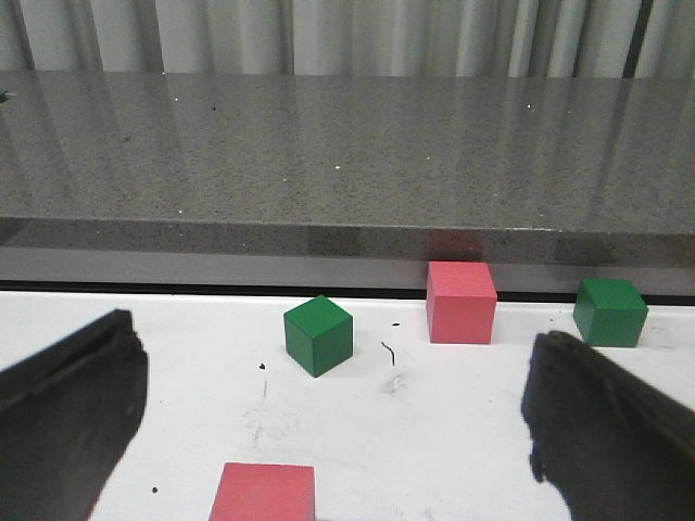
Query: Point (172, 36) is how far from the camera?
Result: ~109.5 cm
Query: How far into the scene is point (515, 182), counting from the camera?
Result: ~64.1 cm
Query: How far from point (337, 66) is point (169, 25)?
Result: ~34.6 cm
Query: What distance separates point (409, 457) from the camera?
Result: ~42.3 cm
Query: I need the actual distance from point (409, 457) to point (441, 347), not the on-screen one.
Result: ~13.2 cm
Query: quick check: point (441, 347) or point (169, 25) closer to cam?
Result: point (441, 347)
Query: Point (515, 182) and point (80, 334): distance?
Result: ~61.2 cm
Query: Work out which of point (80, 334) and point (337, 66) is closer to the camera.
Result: point (80, 334)
